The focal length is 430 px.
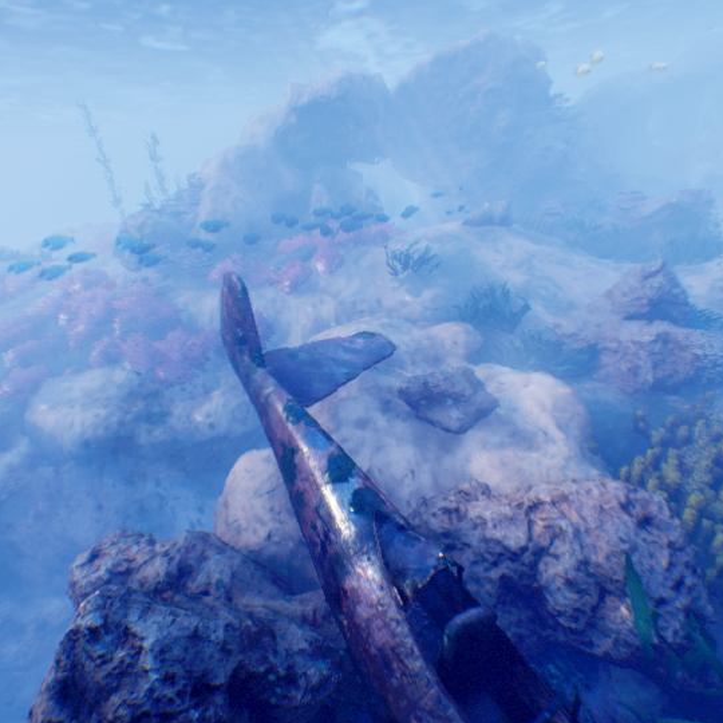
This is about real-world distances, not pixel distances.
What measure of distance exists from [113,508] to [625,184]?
28873mm

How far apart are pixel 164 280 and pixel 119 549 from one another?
43.5 ft

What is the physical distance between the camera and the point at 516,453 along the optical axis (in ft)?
22.5

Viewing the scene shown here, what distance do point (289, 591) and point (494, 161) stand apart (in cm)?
2203

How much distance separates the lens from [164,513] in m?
14.6

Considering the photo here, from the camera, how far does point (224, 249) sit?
56.6 ft

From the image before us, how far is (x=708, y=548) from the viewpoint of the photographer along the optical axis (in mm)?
5696

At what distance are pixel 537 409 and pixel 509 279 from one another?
708 centimetres

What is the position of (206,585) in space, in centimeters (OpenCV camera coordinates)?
(-169, 242, 470)

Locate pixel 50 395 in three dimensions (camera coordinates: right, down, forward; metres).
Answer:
(-9.61, 1.03, 12.81)

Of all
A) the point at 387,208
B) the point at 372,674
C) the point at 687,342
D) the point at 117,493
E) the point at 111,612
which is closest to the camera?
the point at 111,612

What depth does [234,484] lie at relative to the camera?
21.3ft

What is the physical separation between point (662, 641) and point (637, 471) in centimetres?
248

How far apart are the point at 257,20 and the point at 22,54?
45.2ft

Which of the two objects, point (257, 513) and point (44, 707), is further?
point (257, 513)

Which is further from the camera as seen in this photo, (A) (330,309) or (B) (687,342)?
(A) (330,309)

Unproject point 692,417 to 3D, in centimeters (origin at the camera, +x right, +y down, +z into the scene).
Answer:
(580, 95, 789)

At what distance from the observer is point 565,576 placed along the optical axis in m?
4.71

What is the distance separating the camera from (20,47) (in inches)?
852

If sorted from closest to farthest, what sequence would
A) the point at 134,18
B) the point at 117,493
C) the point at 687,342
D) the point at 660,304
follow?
the point at 687,342, the point at 660,304, the point at 117,493, the point at 134,18

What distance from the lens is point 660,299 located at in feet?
32.2

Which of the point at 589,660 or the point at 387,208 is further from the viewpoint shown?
the point at 387,208

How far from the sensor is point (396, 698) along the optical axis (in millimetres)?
3408
